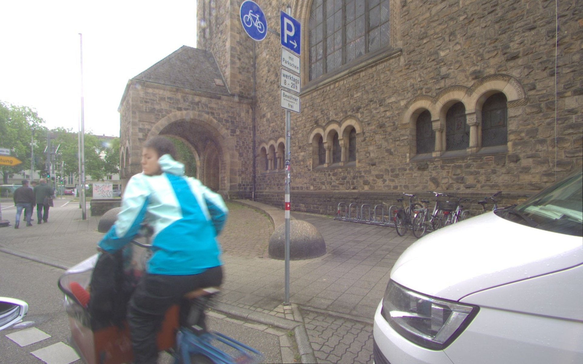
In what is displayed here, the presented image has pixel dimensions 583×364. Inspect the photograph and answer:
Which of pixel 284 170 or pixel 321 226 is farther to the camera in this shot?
pixel 284 170

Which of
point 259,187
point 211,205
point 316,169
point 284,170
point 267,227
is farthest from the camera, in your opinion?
point 259,187

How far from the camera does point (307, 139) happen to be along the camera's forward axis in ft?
48.7

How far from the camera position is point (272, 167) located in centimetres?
1815

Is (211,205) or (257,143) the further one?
(257,143)

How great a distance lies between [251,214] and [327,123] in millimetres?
5178

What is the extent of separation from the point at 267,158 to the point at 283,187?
2995mm

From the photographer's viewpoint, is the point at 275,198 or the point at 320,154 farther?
the point at 275,198

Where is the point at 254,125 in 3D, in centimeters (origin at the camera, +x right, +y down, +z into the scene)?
(-243, -385, 1929)

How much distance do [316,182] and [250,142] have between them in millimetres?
6805

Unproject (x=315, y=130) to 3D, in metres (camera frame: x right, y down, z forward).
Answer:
(1.11, -2.64, 14.27)

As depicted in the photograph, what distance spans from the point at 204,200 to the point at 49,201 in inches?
565

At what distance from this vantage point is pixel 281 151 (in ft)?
56.5

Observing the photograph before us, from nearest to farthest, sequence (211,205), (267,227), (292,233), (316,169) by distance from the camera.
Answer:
(211,205) < (292,233) < (267,227) < (316,169)

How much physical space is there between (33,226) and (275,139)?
37.3 feet

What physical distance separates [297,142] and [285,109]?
11882 mm

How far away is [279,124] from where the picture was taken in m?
17.0

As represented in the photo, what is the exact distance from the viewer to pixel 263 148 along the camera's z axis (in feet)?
61.6

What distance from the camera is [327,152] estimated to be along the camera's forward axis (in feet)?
45.0

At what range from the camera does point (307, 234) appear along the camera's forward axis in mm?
6218

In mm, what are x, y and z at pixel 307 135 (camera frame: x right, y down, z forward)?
(788, -2510, 14874)

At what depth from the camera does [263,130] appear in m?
18.4

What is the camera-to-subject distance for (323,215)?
531 inches
